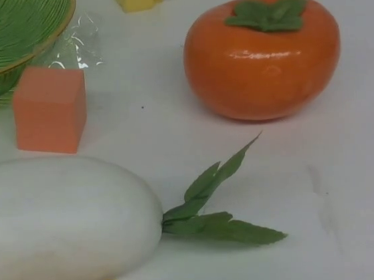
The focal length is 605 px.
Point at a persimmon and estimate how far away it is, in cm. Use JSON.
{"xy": [262, 55], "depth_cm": 32.6}
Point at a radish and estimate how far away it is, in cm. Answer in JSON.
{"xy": [20, 225], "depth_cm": 25.9}
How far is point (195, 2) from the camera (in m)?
0.488
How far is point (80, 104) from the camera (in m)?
0.352
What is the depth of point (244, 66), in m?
0.328
